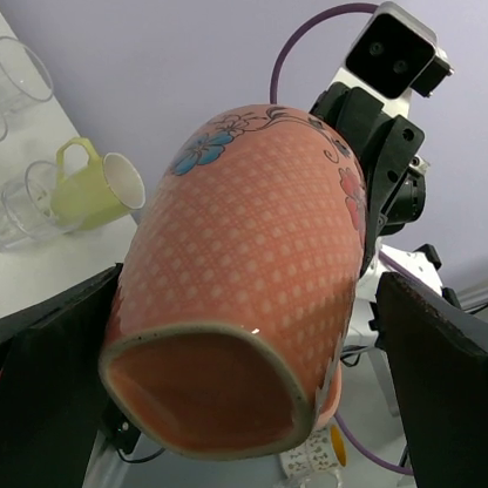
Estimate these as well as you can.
Q: How big is the sideways gap from the hand to the terracotta mug at pixel (228,326), and which way (metres)?
A: left by 0.003
